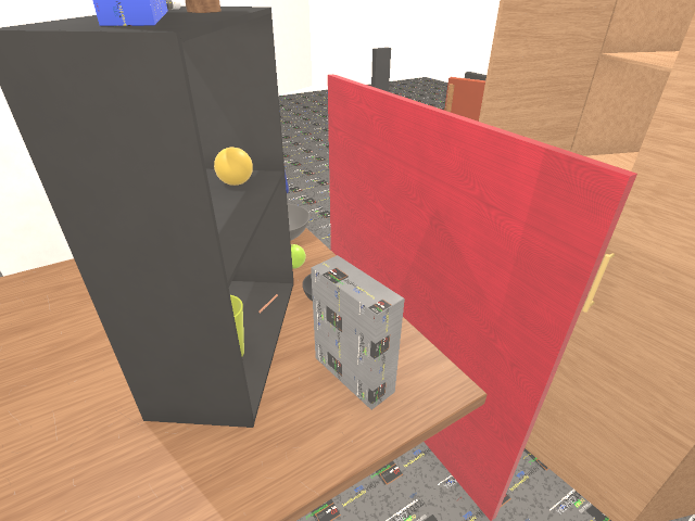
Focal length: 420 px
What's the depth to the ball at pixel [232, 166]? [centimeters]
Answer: 72.5 centimeters.
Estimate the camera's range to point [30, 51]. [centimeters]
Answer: 38.0 centimeters.
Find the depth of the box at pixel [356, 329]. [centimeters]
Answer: 64.3 centimeters.
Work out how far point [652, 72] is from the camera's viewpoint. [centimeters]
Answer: 112.3 centimeters.
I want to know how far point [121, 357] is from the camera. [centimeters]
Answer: 60.2 centimeters.
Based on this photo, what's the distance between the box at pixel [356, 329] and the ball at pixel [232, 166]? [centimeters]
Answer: 35.0 centimeters.
